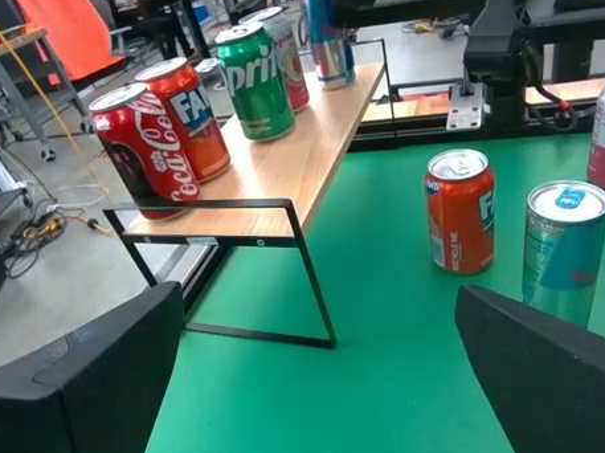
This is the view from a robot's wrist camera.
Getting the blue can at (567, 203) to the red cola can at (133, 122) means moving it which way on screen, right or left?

left

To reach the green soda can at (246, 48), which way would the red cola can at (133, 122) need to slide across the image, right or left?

right

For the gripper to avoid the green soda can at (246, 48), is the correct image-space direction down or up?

down

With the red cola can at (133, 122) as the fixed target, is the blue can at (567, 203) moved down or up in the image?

up

